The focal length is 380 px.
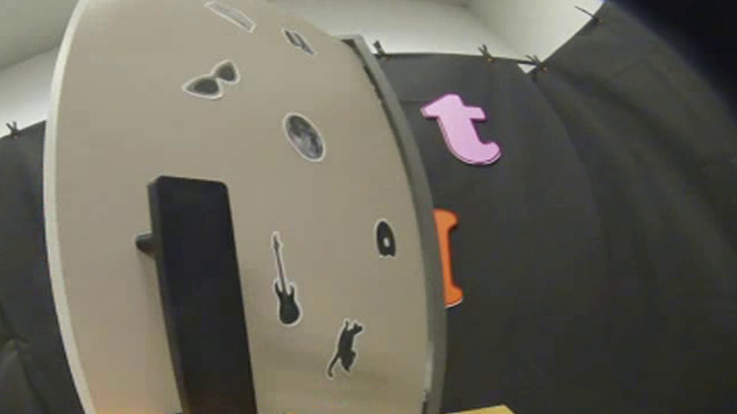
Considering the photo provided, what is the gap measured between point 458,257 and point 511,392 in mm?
512

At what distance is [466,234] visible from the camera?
1.069m

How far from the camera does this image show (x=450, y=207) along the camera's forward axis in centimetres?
108.4

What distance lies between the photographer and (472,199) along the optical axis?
3.581 ft

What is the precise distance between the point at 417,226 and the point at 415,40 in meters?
1.888

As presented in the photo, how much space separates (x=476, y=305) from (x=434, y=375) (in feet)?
2.415

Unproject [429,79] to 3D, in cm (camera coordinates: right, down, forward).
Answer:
(23.9, -48.3, 118.1)

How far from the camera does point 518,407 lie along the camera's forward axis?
969 millimetres

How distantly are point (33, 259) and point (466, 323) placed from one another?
1.387 metres

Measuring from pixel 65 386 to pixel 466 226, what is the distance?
138.6 cm

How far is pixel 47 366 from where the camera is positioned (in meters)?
0.716

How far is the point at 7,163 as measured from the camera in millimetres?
893

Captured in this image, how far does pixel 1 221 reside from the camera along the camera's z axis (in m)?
0.800

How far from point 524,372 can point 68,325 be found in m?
1.209

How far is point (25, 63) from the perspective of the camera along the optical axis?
140.8cm

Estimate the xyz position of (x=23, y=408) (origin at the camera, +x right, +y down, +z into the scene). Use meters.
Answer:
(-1.034, 0.707, 0.598)

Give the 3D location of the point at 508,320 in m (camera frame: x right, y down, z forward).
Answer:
(0.450, 0.344, 1.024)

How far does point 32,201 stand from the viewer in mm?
864
